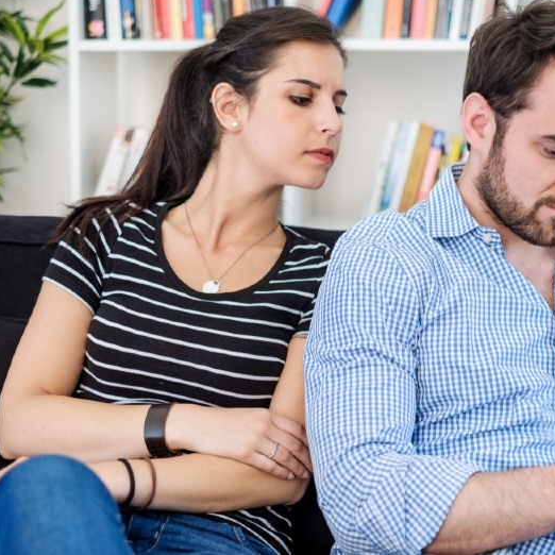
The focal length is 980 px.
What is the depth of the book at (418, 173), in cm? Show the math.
Endpoints: (428, 124), (404, 211)
True size ≈ 22.1 cm
Apparent size = √((428 - 404)² + (211 - 124)²) = 90 px
Distance from the camera = focal length · true size / apparent size = 980 · 22.1 / 90 = 240.6 cm
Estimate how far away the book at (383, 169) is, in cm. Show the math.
Endpoints: (394, 121), (370, 214)
True size ≈ 23.7 cm
Apparent size = √((394 - 370)² + (214 - 121)²) = 96 px
Distance from the camera = focal length · true size / apparent size = 980 · 23.7 / 96 = 241.9 cm
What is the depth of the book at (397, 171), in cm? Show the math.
Endpoints: (410, 122), (386, 209)
True size ≈ 21.9 cm
Apparent size = √((410 - 386)² + (209 - 122)²) = 90 px
Distance from the camera = focal length · true size / apparent size = 980 · 21.9 / 90 = 238.5 cm
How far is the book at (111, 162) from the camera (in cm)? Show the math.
Endpoints: (124, 127), (103, 196)
True size ≈ 17.9 cm
Apparent size = √((124 - 103)² + (196 - 127)²) = 72 px
Distance from the camera = focal length · true size / apparent size = 980 · 17.9 / 72 = 243.6 cm
